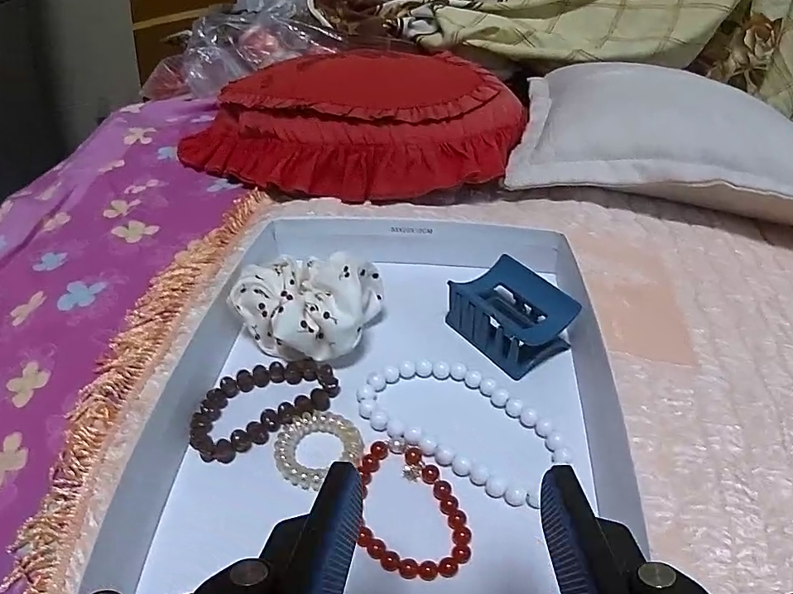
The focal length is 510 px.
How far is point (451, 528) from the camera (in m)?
0.206
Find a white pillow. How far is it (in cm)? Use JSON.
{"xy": [688, 149], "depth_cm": 39.7}
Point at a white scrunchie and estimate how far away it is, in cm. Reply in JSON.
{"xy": [307, 306], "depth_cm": 25.2}
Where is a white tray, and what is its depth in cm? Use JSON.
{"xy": [597, 347], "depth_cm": 25.9}
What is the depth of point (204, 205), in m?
0.424
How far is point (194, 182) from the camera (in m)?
0.458
